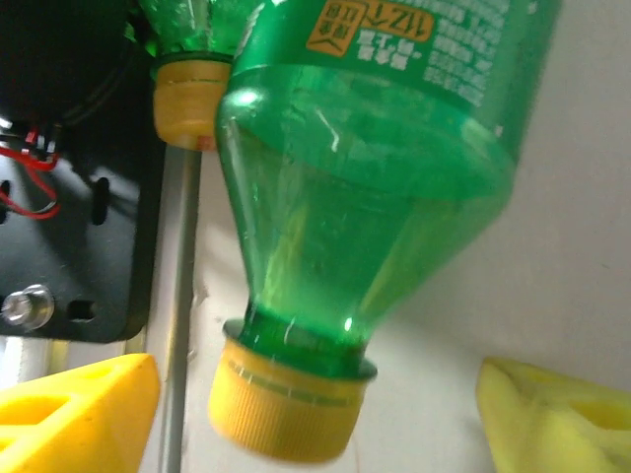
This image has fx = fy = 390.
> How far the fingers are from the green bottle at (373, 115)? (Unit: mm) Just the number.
64
